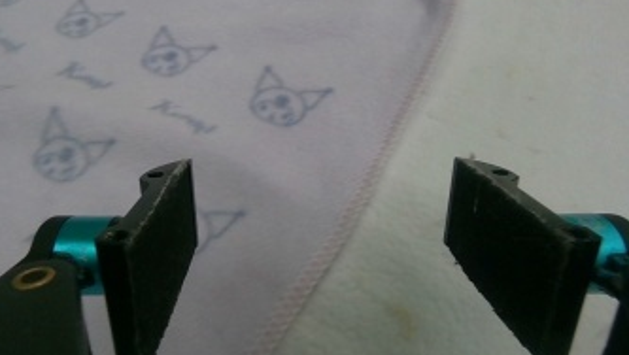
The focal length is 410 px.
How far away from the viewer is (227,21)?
180mm

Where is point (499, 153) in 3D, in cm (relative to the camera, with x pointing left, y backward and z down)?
(-6.2, -14.5, -0.8)

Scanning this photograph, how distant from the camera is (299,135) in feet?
0.483

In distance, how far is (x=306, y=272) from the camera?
0.121 metres

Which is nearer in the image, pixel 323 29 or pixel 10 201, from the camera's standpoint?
pixel 10 201

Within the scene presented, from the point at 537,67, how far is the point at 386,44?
2.29 inches

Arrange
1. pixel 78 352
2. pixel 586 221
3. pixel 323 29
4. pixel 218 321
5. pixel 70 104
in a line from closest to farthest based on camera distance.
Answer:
pixel 78 352, pixel 586 221, pixel 218 321, pixel 70 104, pixel 323 29

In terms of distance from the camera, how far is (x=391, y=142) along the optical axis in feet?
0.479

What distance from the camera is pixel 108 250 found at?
0.210 ft

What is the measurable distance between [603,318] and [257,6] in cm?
16.9

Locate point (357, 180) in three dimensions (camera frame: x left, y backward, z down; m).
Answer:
(-0.014, -0.138, 0.001)

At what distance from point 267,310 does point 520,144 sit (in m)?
0.102

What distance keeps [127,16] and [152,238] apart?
0.494ft

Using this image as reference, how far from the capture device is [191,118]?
0.496 ft

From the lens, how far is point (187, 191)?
0.094 m

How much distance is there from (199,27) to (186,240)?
0.396ft

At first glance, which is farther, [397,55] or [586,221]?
[397,55]

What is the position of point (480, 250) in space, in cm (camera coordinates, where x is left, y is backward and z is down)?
(-3.5, -9.0, 1.5)

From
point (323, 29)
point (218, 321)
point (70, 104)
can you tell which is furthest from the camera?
point (323, 29)

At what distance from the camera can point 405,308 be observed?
117mm

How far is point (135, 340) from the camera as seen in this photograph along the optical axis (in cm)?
6.6
